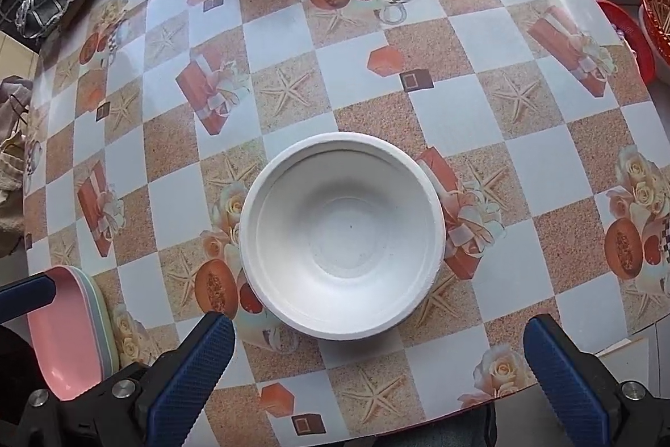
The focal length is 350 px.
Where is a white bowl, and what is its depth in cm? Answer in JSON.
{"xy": [340, 232], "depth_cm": 24.5}
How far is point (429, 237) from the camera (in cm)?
20.5
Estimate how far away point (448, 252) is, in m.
0.248
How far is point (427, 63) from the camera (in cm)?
26.7
